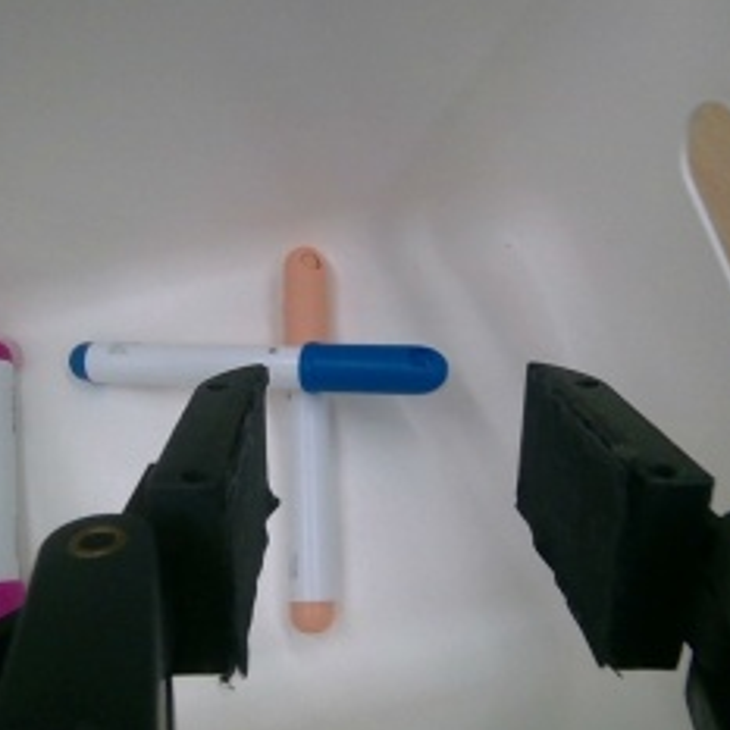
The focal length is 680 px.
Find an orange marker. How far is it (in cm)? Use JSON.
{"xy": [308, 327], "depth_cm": 25.0}
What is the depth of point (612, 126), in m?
0.197
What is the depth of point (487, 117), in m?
0.221
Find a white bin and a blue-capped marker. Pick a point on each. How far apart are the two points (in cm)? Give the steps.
White bin: pixel (42, 170), depth ≈ 20.3 cm
Blue-capped marker: pixel (321, 368), depth ≈ 22.3 cm
Offset in the image plane ≈ 10.2 cm
Depth offset = 22.3 - 20.3 = 2.0 cm
Straight-line distance = √(offset in the image plane² + depth offset²) = √(10.2² + 2.0²) = 10.4 cm
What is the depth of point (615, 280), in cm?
22.1
